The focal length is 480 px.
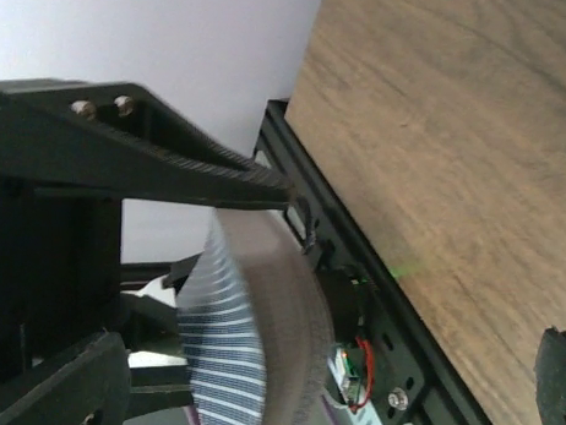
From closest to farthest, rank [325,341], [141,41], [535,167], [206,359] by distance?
[325,341], [206,359], [535,167], [141,41]

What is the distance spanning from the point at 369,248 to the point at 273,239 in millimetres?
302

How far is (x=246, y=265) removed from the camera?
0.107m

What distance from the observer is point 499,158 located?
0.917 feet

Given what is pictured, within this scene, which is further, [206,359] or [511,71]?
[511,71]

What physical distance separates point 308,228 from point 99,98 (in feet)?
1.149

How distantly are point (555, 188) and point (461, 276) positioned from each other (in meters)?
0.088

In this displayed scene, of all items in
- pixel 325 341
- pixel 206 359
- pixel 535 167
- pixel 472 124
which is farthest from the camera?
pixel 472 124

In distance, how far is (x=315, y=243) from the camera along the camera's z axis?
18.56 inches

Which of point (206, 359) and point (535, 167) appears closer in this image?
point (206, 359)

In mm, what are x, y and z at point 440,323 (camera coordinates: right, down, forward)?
(108, 77, 325)

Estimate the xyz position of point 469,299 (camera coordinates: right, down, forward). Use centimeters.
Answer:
(12.0, 5.6, 30.0)

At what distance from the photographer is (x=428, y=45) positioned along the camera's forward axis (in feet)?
1.109

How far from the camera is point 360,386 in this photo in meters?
0.394

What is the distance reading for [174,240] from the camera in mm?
716

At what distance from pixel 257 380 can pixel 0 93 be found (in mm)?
94

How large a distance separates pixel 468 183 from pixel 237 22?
0.351 m

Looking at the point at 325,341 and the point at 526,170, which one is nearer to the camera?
the point at 325,341

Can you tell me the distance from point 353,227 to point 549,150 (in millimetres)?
202

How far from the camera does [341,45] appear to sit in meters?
0.450

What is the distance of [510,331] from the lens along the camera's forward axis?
0.890ft

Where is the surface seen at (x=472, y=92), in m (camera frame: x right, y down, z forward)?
(0.124, -0.078, 0.299)

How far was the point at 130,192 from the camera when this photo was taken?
129 mm
